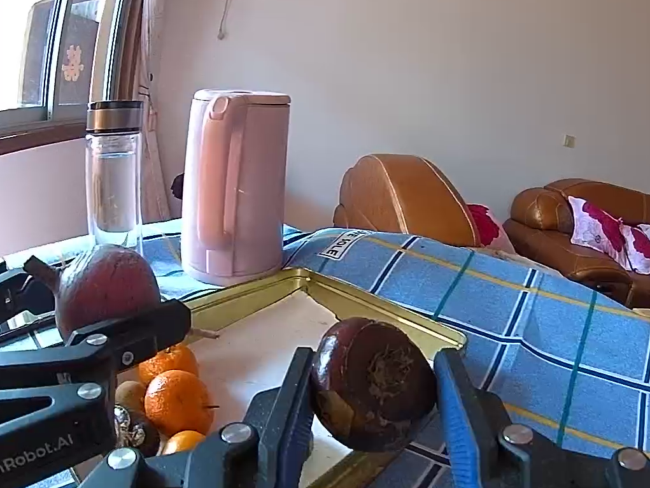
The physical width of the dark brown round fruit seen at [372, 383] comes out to 4 centimetres.
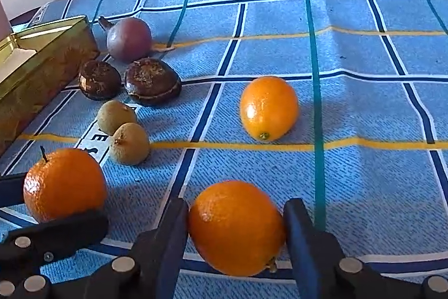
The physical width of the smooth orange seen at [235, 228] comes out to 3 centimetres.
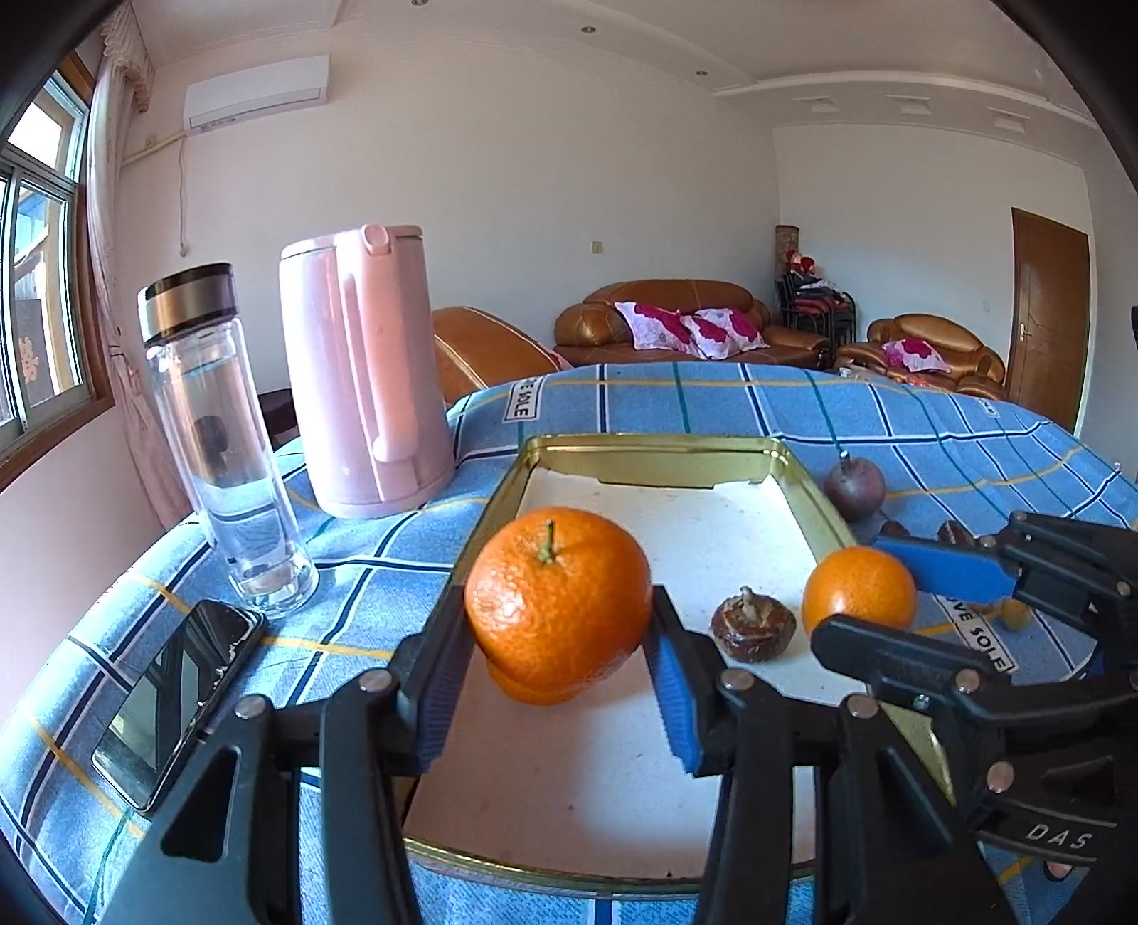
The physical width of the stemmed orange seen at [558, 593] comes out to 5 centimetres.
